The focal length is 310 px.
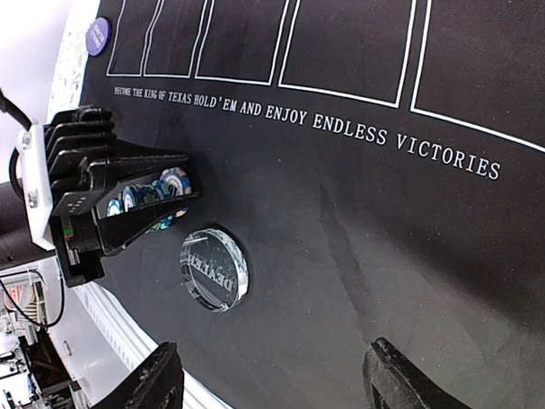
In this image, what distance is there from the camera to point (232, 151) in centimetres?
19.4

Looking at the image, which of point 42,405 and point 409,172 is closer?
point 409,172

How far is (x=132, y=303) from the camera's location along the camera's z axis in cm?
30.0

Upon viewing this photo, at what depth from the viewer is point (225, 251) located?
0.653ft

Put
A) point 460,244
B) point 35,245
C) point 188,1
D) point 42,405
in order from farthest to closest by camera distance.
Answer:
point 42,405 → point 188,1 → point 35,245 → point 460,244

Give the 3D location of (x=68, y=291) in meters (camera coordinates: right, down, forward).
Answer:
(-0.372, 0.161, 0.459)

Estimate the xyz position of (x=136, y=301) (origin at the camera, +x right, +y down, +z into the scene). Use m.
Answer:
(-0.145, 0.104, 0.293)

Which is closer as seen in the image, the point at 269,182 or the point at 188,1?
the point at 269,182

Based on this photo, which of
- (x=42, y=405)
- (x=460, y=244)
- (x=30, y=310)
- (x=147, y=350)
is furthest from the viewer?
(x=42, y=405)

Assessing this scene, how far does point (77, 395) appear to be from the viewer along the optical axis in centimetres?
56.9

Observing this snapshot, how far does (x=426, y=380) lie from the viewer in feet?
0.21

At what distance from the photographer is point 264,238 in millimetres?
186

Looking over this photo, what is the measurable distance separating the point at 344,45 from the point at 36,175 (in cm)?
15.7

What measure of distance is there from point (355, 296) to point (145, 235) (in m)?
0.20

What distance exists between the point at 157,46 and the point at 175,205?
15.2cm

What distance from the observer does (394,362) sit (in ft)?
0.24

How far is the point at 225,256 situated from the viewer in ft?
0.66

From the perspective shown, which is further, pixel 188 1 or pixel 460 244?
pixel 188 1

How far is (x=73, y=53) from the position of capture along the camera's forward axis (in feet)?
1.23

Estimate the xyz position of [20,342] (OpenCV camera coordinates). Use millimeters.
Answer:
(-2826, 1569, 2375)

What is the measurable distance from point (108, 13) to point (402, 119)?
0.35 m

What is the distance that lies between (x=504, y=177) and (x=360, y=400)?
14.9 cm

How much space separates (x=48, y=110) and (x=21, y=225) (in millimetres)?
535
